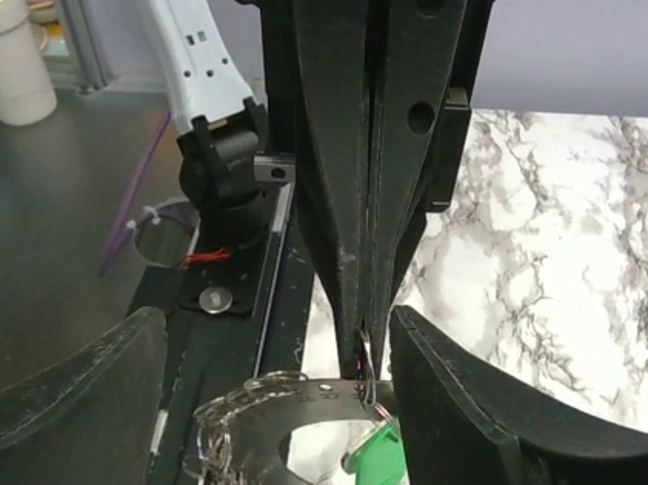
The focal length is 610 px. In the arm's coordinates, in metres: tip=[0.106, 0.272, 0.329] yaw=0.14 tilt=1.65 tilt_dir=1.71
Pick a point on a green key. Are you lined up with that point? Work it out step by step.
Green key: at (376, 461)
Going straight down, the gripper lands: below the picture
Offset right in the picture ≈ 0.030 m
Offset up in the picture ≈ -0.007 m (measured parallel to the ground, though from here the point appears above the landing spot)
Picture right, in the arm's axes = (cos(yaw), sin(yaw)) = (cos(0.14), sin(0.14)) = (0.990, 0.140)
Picture up, in the arm's axes = (-sin(yaw), cos(yaw)) = (-0.140, 0.990)
Move = offset right * picture right + offset up * picture up = 0.030 * (0.990, 0.140) + (-0.007) * (-0.140, 0.990) = (0.031, -0.003) m
Goal = tip + move = (0.106, 0.272) + (0.031, -0.003) = (0.137, 0.269) m
Length of the move = sqrt(0.031^2 + (-0.003)^2) = 0.031 m
Lined up (within 0.02 m)? 0.031 >= 0.02, so no
